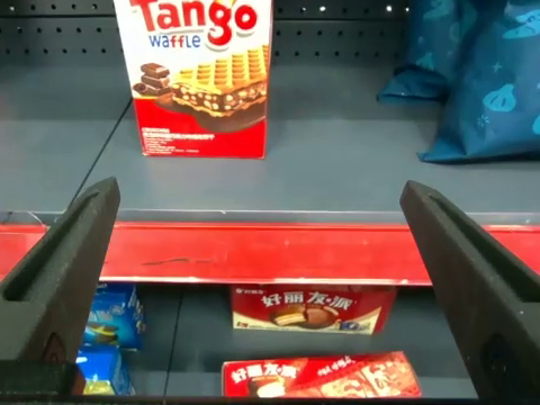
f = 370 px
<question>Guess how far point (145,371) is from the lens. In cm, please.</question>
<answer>Maybe 56 centimetres.</answer>
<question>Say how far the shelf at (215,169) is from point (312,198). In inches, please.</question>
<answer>Looks like 3 inches.</answer>
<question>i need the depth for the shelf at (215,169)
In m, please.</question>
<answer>Approximately 0.27 metres.</answer>
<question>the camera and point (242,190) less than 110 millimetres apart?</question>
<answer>no</answer>
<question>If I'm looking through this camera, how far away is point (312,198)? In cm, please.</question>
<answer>Point (312,198) sits about 26 centimetres away.</answer>
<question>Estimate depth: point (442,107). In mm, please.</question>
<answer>Somewhere near 388 millimetres.</answer>
